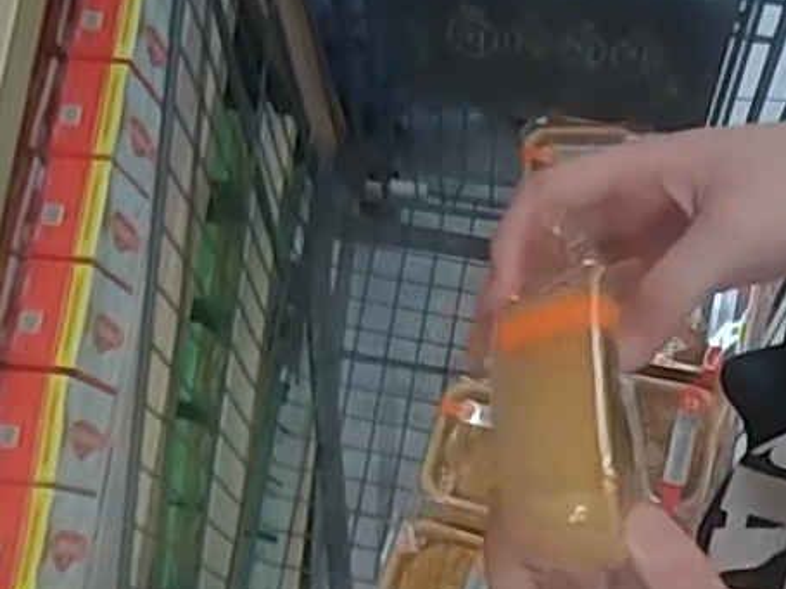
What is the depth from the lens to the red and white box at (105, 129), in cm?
67.0
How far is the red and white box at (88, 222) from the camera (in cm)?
65.6
